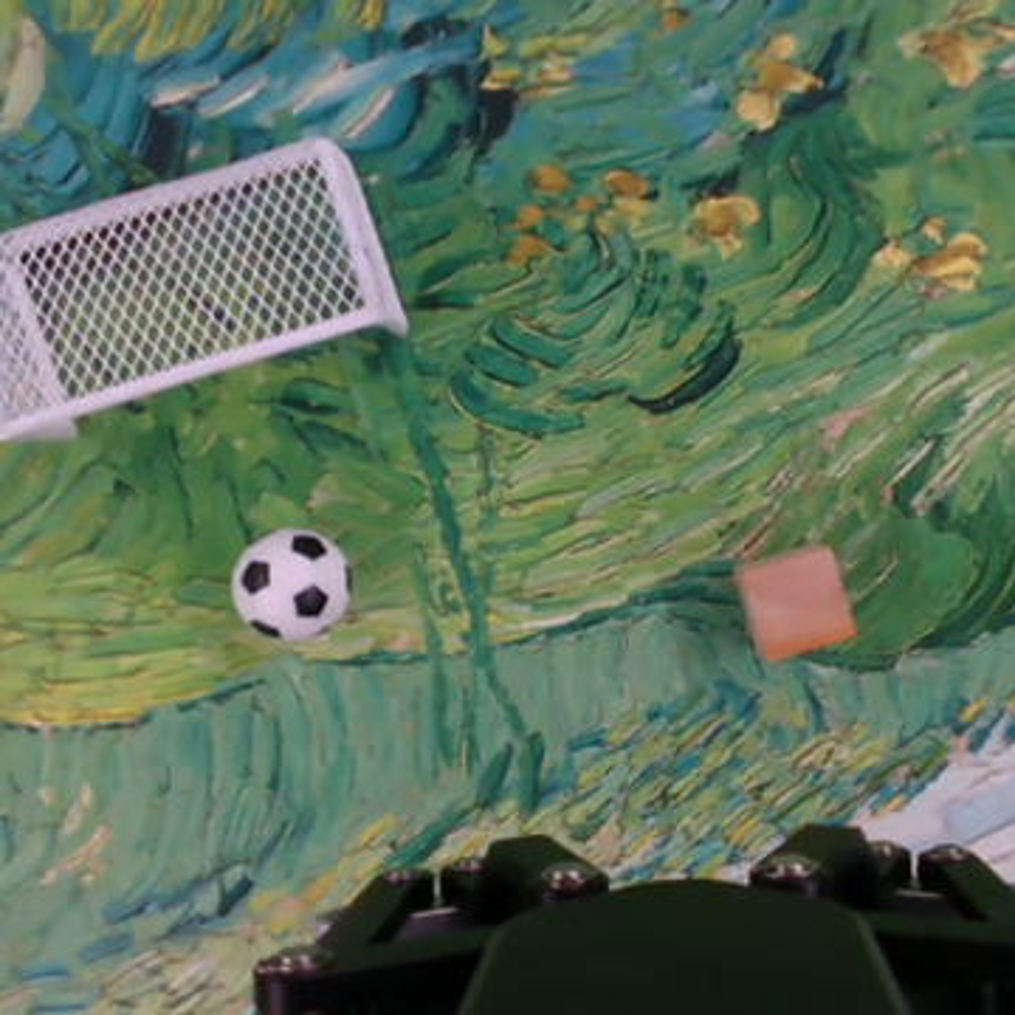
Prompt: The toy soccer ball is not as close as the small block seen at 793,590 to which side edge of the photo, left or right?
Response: right

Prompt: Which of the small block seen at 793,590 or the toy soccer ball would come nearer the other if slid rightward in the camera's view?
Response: the toy soccer ball

